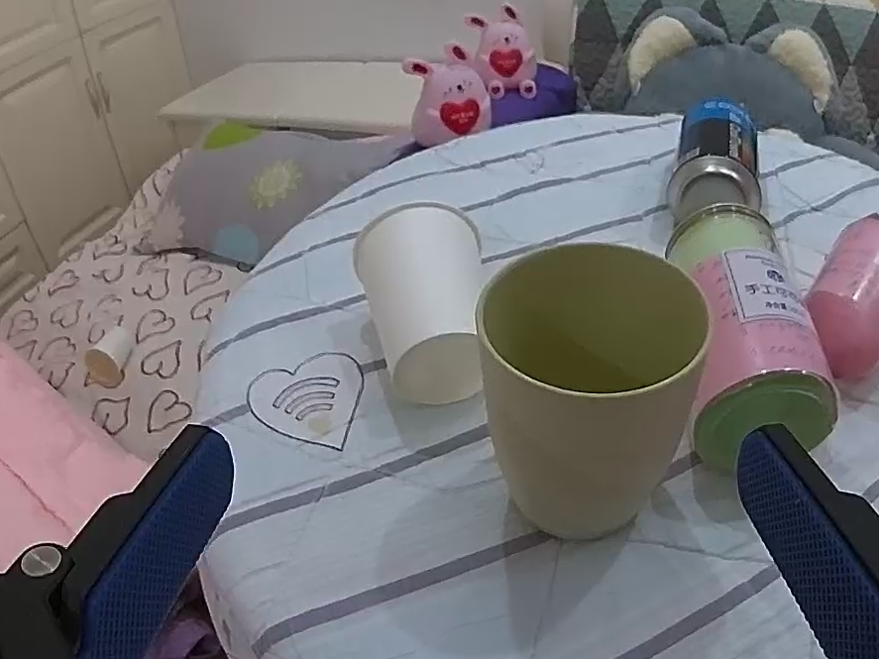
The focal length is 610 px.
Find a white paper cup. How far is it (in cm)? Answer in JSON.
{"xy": [420, 257], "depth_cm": 30.5}
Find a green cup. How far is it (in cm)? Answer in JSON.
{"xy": [591, 337], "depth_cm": 24.8}
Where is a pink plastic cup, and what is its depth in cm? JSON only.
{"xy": [871, 287], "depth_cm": 26.3}
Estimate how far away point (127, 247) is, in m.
1.267
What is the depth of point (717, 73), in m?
0.928
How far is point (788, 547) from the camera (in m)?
0.084
